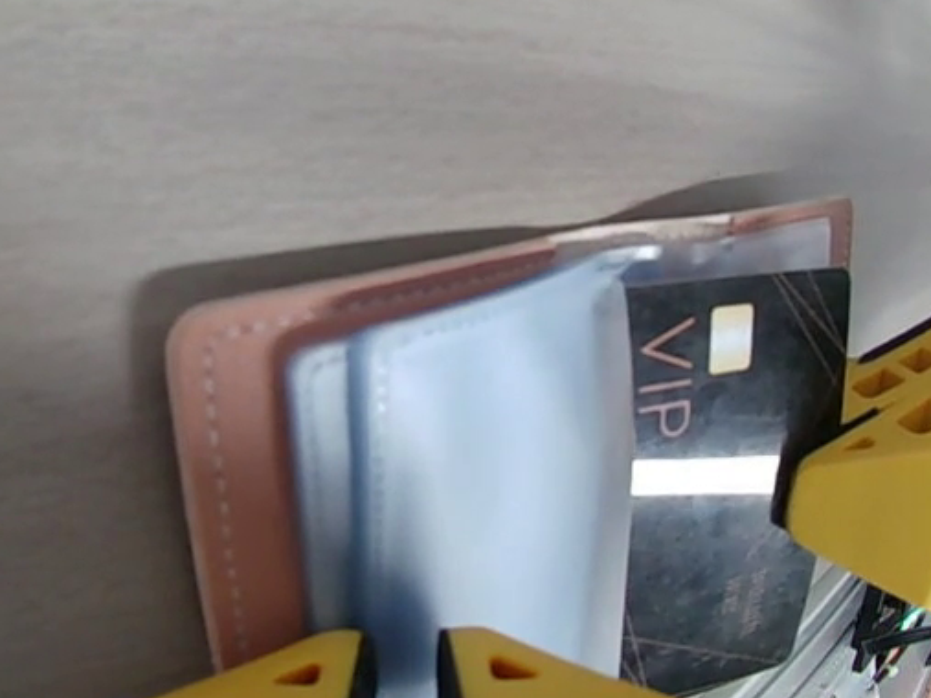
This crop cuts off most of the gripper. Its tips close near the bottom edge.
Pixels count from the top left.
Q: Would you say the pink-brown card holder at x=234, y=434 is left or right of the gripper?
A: Left, judging by the image.
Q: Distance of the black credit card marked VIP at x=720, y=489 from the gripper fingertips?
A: About 0.065 m.
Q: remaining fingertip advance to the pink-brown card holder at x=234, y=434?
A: 0.006 m ahead.
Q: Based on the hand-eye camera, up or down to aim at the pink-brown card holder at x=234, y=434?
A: Up, in the camera frame.
